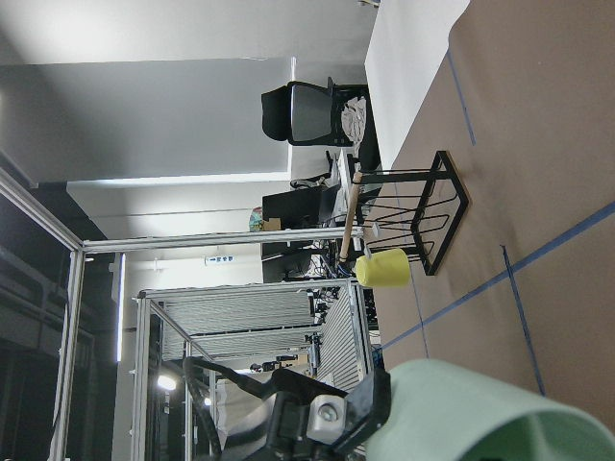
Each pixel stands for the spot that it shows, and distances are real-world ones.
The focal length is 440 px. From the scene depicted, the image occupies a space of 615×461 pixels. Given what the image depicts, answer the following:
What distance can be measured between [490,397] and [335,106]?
3.23 metres

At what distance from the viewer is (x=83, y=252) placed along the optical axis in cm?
136.5

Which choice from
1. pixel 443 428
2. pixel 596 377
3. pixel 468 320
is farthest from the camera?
pixel 468 320

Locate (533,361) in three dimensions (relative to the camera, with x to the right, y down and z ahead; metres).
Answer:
(0.291, 0.171, 0.573)

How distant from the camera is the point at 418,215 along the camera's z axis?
3.105 ft

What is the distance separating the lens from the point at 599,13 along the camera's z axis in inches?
16.87

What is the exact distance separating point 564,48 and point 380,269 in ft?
1.52

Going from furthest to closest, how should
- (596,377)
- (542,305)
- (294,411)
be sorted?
(542,305) → (596,377) → (294,411)

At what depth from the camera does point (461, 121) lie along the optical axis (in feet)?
2.41

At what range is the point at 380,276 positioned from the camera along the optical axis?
0.83 metres

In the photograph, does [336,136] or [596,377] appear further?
[336,136]

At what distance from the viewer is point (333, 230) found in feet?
4.81

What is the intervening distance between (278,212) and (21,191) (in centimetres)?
133.4

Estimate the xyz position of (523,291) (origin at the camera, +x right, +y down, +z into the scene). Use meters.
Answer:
(0.284, 0.083, 0.588)

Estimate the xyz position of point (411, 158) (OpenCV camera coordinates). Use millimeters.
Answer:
(229, -156, 986)

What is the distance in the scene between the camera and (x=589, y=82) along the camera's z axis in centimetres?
44.7

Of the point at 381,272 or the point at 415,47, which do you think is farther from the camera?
the point at 415,47

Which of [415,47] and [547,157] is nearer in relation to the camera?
[547,157]

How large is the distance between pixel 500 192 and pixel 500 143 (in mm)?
68

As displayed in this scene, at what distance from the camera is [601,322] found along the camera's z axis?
45.3 centimetres

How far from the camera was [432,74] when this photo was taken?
1.10 metres

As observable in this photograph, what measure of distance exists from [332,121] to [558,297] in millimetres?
2944

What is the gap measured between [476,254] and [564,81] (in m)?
0.31
